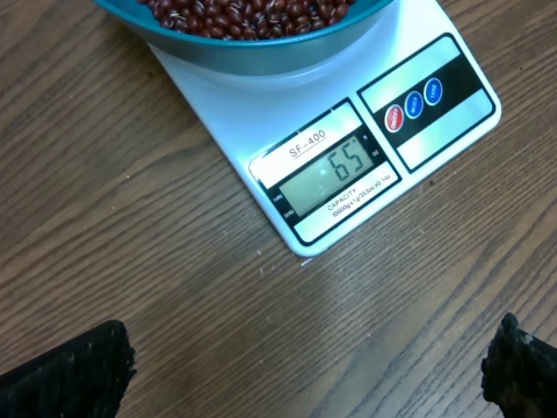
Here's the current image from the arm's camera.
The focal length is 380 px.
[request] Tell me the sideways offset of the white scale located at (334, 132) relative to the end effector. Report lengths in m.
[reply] right by 0.010m
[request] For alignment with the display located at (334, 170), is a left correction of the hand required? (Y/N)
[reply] N
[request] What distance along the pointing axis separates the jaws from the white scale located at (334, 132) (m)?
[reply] approximately 0.136m
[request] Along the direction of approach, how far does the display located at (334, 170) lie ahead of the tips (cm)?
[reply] approximately 12.7cm
